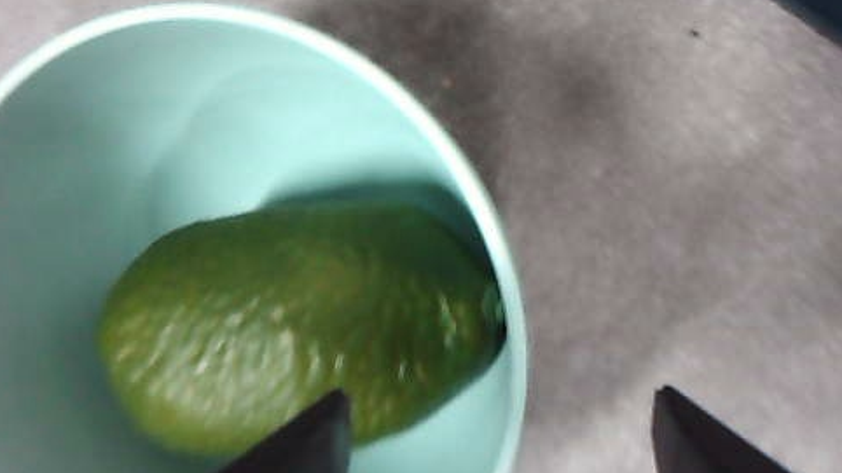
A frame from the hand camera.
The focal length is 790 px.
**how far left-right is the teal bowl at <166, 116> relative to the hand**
left by 0.074 meters

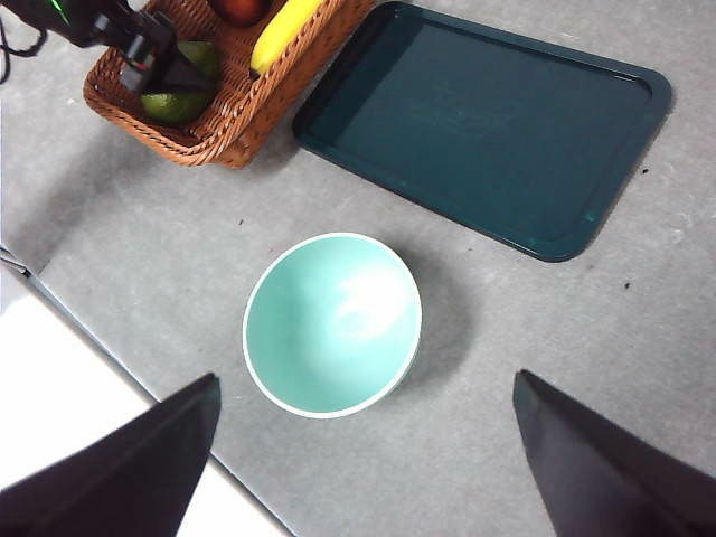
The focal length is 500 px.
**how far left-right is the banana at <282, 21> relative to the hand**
left by 0.073 meters

